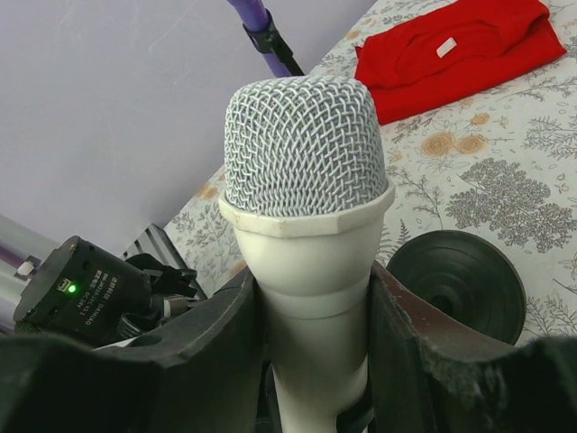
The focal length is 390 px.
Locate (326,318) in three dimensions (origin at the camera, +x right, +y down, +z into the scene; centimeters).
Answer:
(1.1, 2.9, 11.0)

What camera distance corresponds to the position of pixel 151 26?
25.24 inches

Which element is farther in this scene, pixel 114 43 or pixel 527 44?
pixel 114 43

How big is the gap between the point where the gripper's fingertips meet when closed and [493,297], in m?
0.20

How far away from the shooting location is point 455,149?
436mm

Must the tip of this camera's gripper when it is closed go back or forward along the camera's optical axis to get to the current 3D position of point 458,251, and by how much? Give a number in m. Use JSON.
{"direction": "forward", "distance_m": 0.150}

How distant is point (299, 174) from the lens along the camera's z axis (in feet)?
0.31

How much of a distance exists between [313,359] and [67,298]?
0.17 meters

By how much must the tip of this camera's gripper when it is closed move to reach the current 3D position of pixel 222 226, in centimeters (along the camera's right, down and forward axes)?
(-11.3, -0.4, 47.1)

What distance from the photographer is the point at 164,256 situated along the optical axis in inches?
26.30

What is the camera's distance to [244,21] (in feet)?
1.69

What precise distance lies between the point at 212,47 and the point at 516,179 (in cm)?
54.8

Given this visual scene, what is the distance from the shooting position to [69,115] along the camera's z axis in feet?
2.09

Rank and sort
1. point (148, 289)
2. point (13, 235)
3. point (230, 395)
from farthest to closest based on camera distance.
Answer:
point (13, 235) > point (148, 289) > point (230, 395)

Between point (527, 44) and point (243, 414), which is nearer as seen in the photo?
point (243, 414)

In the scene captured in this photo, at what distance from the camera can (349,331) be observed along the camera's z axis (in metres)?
0.12

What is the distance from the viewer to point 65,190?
26.50 inches

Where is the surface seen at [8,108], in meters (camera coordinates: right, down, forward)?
(-0.406, -0.157, 0.597)

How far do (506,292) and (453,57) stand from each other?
35.7 cm

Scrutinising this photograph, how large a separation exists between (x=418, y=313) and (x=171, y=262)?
0.60 metres

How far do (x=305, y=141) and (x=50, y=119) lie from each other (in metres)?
0.66

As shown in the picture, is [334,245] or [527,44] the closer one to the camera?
[334,245]

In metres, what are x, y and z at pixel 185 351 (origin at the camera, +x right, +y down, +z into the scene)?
(-0.017, 0.023, 0.067)

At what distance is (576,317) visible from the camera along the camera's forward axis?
0.905ft

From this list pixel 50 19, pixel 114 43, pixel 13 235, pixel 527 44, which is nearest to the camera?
pixel 13 235

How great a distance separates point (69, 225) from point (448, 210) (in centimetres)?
62.1

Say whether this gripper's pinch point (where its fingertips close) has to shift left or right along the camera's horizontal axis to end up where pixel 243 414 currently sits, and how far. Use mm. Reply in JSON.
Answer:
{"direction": "left", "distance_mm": 21}
